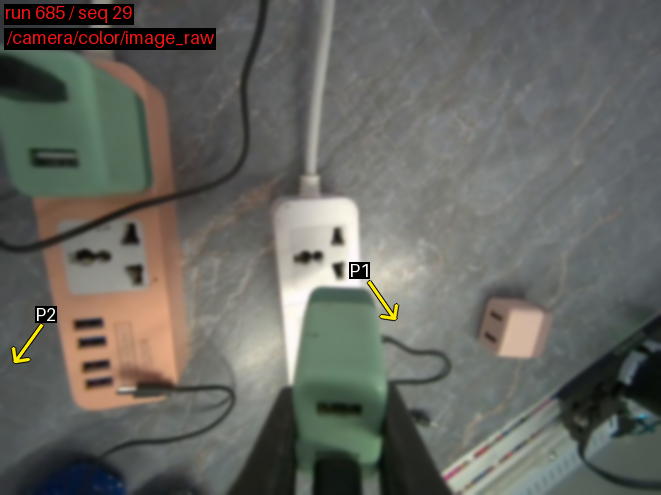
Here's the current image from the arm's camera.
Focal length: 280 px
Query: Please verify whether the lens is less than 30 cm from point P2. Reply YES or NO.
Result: YES.
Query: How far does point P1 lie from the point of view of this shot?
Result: 22.0 cm.
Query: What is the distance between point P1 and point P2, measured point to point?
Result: 23.8 cm.
